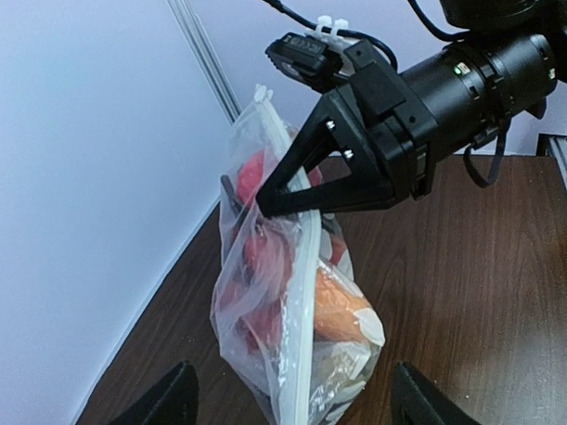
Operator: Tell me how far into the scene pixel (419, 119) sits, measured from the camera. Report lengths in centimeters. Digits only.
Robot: 12.2
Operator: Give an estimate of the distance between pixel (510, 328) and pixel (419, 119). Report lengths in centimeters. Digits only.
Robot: 31.5
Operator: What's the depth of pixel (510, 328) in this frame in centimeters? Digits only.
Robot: 28.2
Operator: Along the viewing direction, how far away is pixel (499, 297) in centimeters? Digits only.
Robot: 31.5
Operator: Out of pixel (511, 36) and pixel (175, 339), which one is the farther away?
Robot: pixel (175, 339)
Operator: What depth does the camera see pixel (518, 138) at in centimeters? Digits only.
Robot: 48.7
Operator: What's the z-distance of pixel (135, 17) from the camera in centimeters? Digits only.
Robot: 51.5
